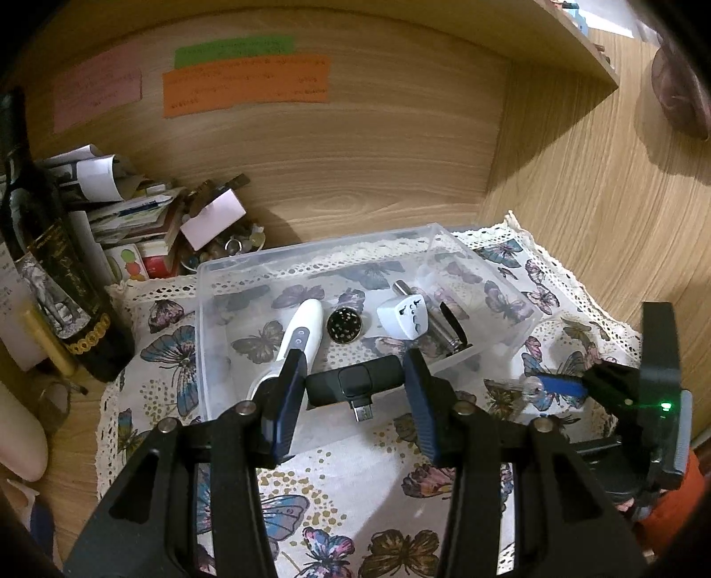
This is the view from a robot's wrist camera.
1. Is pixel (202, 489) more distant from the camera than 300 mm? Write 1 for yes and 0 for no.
0
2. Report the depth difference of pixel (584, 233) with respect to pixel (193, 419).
That's about 118 mm.
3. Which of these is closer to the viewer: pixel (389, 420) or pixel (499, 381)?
Going with pixel (389, 420).
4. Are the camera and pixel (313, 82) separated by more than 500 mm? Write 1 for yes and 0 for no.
0
